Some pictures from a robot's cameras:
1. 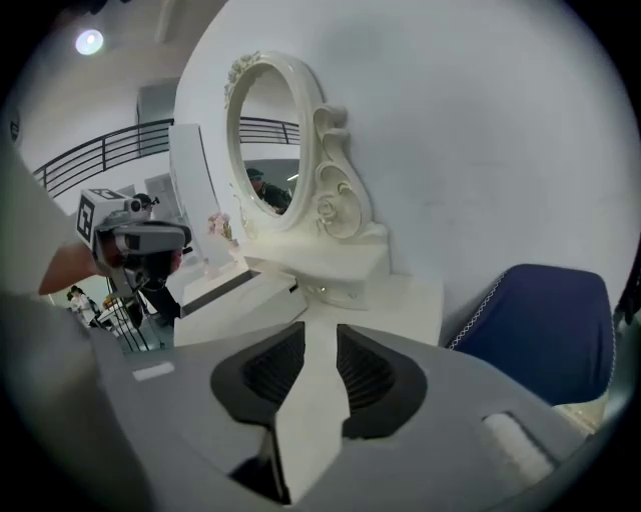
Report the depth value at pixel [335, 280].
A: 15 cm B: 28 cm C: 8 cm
B

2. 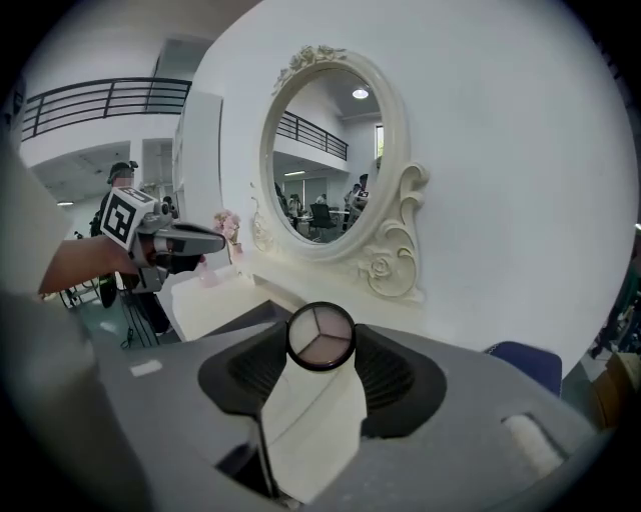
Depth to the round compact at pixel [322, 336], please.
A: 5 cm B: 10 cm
B

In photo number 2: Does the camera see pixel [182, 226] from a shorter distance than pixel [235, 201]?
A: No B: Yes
B

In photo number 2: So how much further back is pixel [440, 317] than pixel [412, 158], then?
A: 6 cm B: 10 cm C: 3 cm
A

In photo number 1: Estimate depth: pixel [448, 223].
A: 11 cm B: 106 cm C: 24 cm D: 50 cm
C

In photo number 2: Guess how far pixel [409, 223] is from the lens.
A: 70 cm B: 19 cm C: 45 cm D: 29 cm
D

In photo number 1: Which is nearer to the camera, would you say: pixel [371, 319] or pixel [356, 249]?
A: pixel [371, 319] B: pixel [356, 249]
A

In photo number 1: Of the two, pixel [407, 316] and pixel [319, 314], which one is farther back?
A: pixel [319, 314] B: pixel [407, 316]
A

